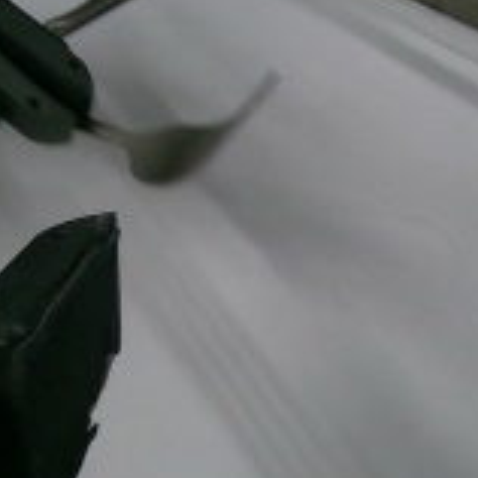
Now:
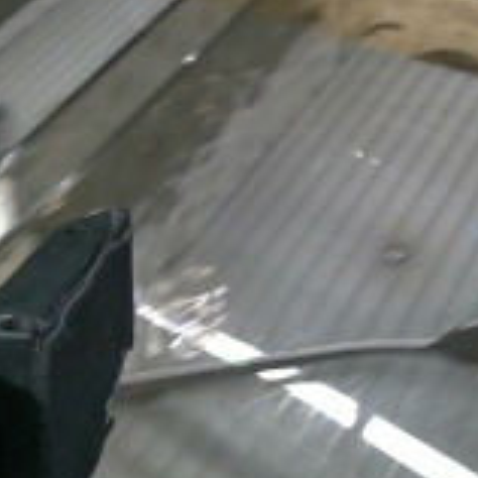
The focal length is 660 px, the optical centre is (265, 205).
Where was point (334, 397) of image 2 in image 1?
out of view
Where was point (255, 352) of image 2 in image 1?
out of view
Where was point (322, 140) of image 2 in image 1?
out of view
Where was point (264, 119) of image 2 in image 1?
out of view
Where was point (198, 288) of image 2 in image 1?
out of view
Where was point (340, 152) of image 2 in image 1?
out of view
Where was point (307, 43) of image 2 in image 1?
out of view
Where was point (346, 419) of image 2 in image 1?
out of view
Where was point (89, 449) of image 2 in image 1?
on the gripper
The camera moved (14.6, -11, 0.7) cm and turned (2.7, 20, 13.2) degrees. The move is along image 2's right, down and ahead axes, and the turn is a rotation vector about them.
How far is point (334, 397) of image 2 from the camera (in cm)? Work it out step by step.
Same point in image 1: out of view, so can't triangulate
Estimated depth ≈ 22.2 cm
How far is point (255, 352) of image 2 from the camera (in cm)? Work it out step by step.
Same point in image 1: out of view, so can't triangulate
Estimated depth ≈ 23.5 cm
